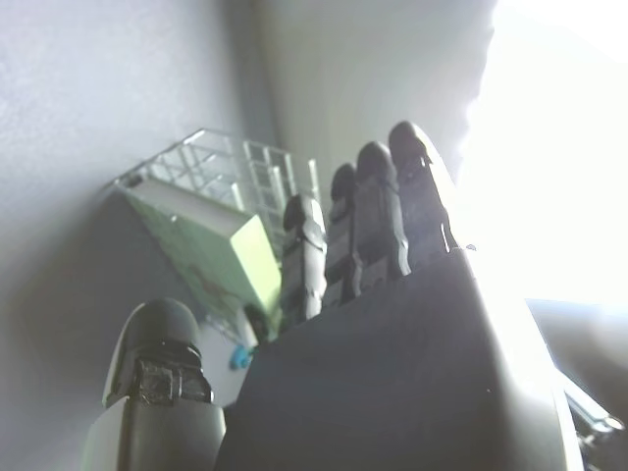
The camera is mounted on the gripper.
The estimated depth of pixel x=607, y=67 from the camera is 0.323 metres.
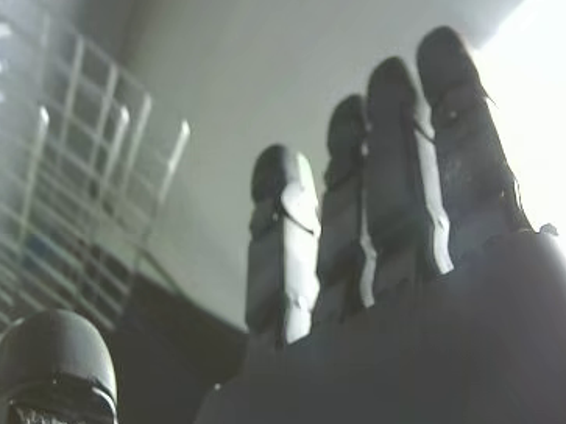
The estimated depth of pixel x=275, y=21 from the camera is 0.453 metres.
